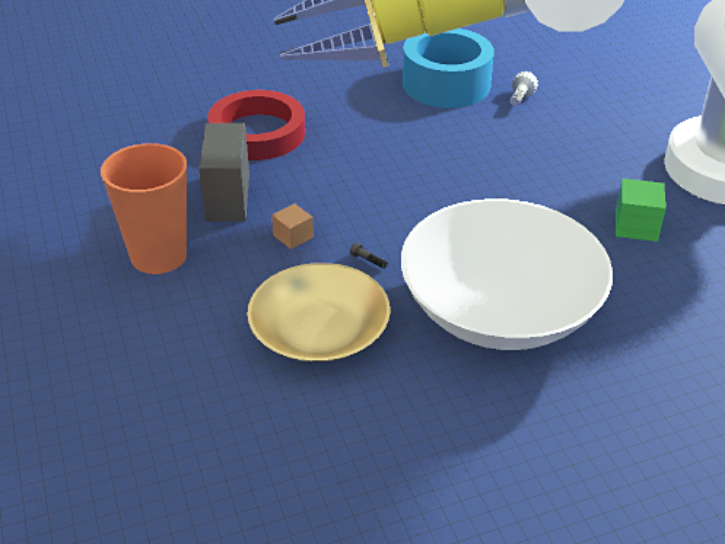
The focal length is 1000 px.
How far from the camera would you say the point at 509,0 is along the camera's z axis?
89.9 cm

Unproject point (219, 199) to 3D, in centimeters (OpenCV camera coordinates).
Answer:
(-13.6, -7.0, 96.6)

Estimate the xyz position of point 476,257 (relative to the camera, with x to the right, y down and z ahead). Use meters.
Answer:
(0.105, -0.014, 0.923)

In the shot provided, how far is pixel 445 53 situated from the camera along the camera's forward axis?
1.198 metres

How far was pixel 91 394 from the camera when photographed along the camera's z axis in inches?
32.18

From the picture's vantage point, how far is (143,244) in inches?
35.38

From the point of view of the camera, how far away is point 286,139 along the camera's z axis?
3.481 feet

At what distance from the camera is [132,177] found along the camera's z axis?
915 millimetres

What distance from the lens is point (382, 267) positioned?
3.034ft

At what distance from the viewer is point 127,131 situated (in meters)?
1.102

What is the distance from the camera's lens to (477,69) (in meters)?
1.122

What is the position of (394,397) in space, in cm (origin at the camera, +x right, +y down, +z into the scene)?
(2.6, 10.1, 81.3)
